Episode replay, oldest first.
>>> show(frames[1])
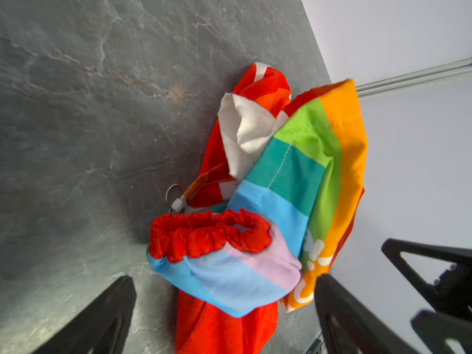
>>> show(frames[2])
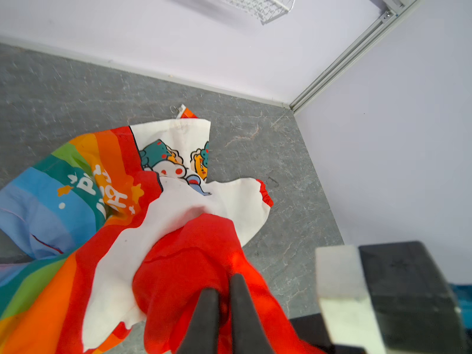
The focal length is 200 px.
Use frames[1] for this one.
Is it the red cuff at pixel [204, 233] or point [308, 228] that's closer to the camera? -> the red cuff at pixel [204, 233]
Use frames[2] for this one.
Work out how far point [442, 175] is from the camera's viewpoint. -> around 54.3cm
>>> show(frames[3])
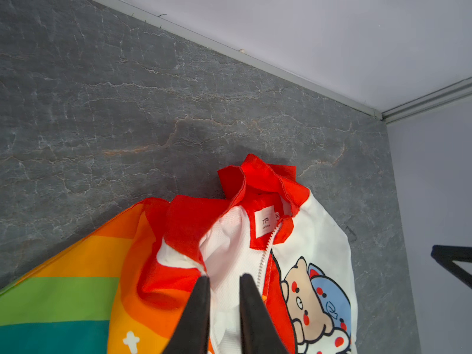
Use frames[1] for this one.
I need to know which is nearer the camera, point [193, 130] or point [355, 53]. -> point [193, 130]
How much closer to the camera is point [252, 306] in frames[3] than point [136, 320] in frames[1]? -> 7.0cm
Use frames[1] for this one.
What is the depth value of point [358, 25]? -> around 53.9cm
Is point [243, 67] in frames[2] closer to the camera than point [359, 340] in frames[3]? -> no
